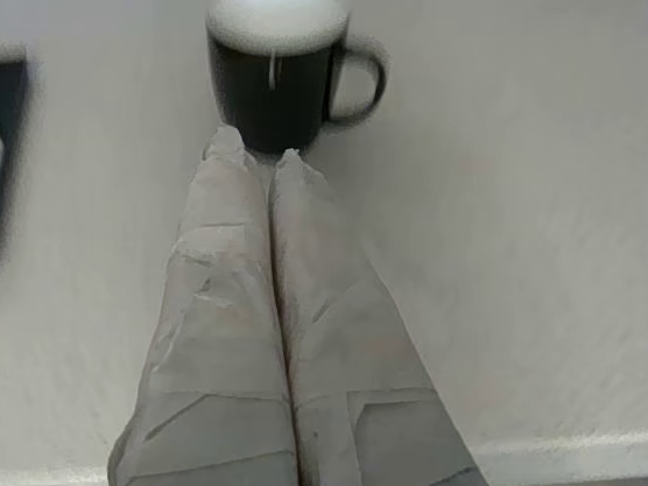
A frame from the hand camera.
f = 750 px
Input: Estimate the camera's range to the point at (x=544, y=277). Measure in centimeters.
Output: 45.3
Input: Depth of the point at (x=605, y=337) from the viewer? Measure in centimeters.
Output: 43.0
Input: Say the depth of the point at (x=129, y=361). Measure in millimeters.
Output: 378
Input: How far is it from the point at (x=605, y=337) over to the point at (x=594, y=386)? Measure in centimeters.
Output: 3.6
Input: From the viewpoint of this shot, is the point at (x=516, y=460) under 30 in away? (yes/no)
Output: yes
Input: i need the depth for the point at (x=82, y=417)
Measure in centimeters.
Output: 35.5
